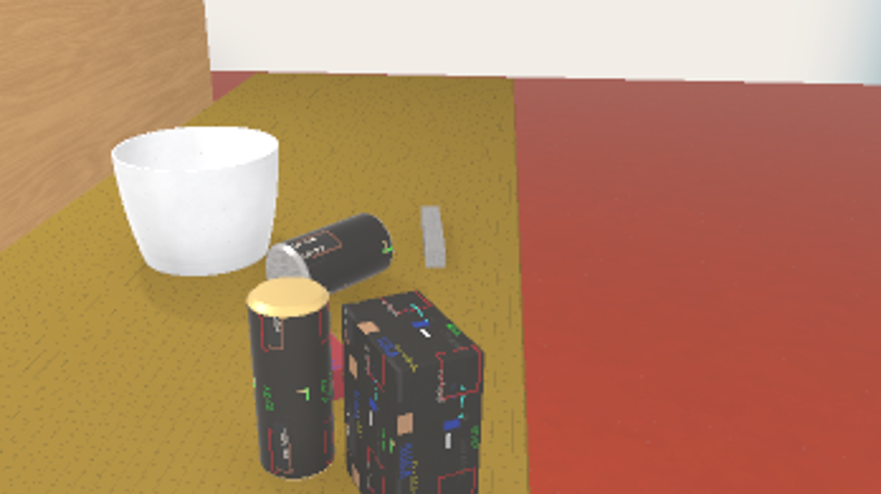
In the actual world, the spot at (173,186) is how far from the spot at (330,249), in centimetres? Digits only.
17.1
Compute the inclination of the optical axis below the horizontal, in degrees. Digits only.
23
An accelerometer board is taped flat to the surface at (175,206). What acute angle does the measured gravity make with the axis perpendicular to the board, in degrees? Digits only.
84
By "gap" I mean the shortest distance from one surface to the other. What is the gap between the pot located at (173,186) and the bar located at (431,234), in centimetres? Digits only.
17.0
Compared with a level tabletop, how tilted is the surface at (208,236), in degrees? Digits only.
79
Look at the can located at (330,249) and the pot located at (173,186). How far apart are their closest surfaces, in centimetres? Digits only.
6.5
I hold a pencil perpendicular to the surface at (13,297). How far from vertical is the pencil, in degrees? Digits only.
0
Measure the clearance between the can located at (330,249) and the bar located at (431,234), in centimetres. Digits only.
4.5
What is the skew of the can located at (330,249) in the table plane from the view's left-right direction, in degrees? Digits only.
50
